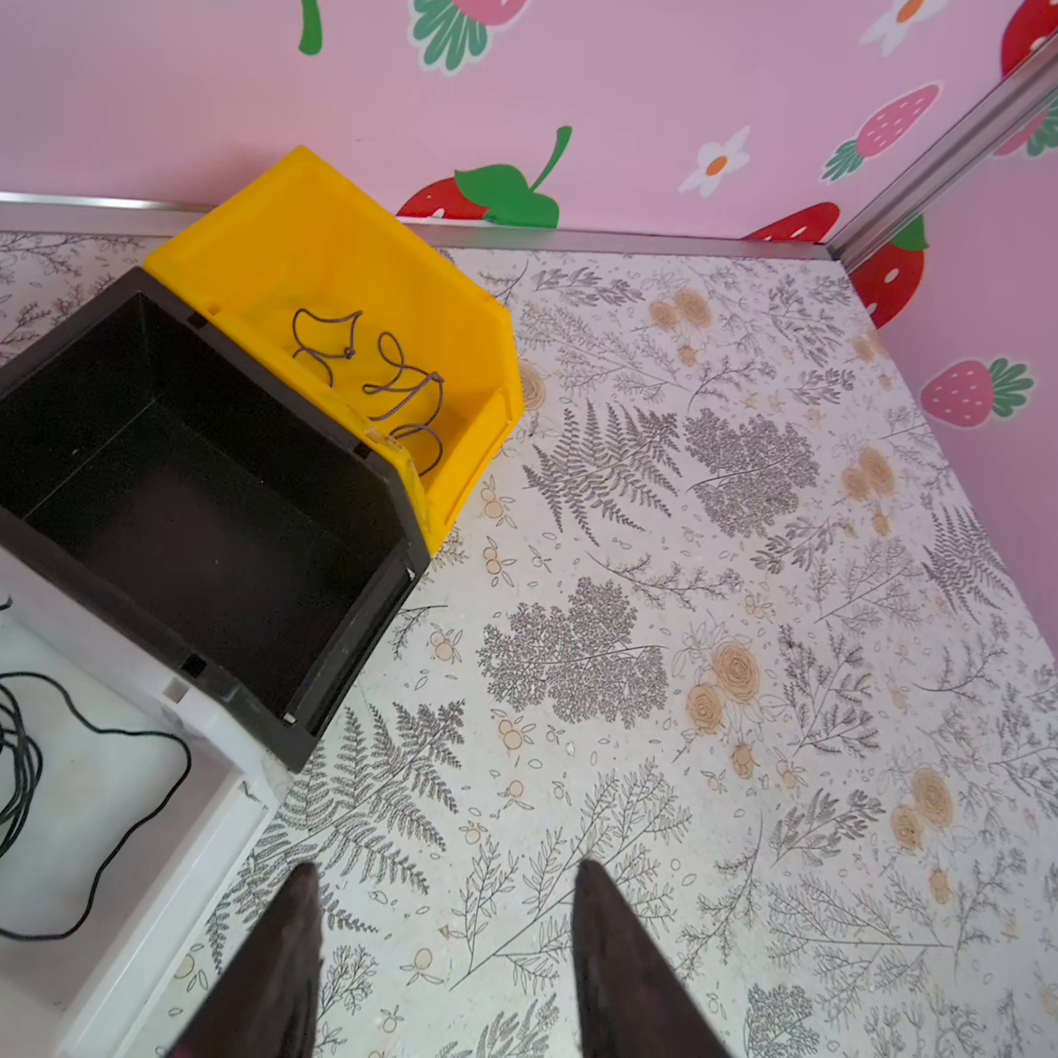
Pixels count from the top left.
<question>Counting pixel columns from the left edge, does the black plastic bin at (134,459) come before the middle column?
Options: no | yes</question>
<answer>yes</answer>
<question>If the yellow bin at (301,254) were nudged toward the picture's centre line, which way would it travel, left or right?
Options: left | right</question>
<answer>right</answer>
